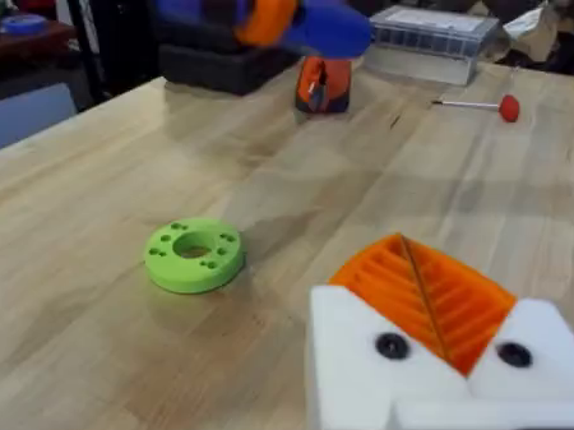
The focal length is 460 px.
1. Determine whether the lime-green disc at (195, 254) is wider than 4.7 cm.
yes
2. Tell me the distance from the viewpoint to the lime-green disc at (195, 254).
Somewhere near 43.6 cm.
